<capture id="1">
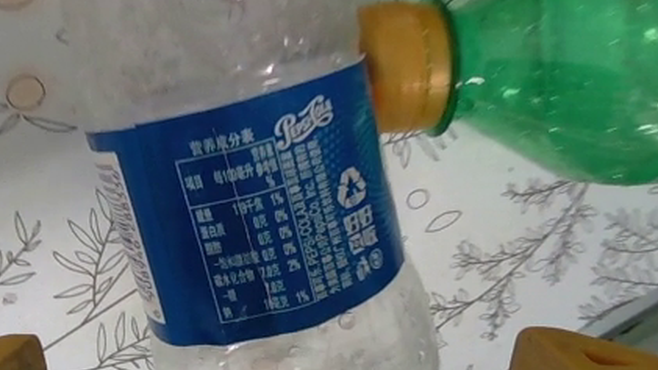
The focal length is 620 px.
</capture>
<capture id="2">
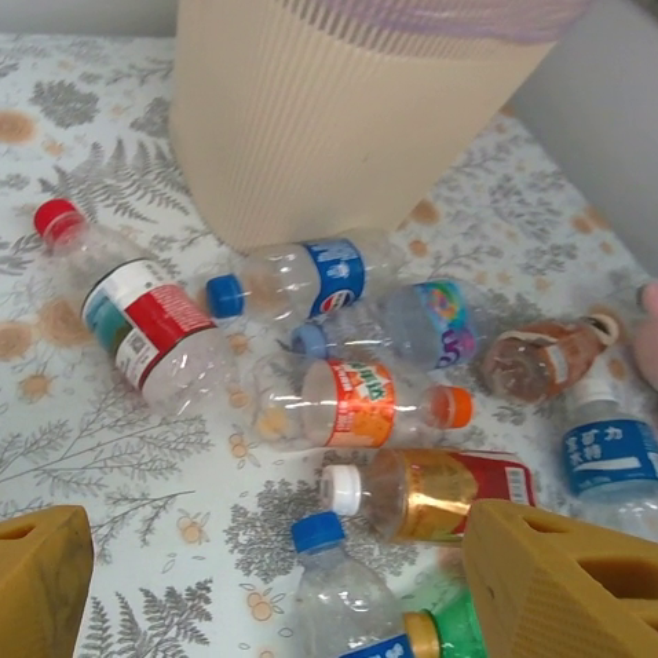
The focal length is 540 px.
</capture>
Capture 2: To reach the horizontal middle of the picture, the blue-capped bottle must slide left.
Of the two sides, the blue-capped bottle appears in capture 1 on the left.
